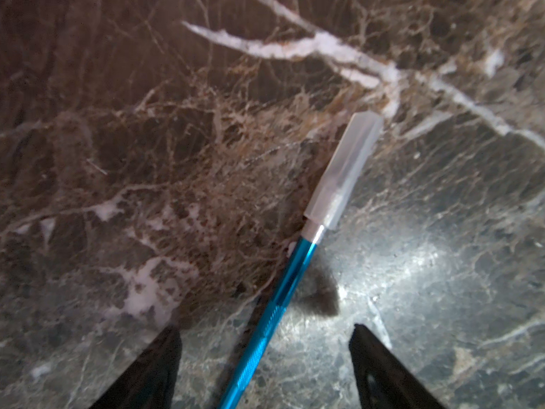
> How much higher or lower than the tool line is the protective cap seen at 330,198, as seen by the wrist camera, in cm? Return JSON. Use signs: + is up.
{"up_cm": 5.1}
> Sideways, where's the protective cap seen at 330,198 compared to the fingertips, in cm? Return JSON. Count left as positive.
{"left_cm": -2.4}
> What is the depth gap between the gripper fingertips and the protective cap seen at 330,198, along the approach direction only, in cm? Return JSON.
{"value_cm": 1.5}
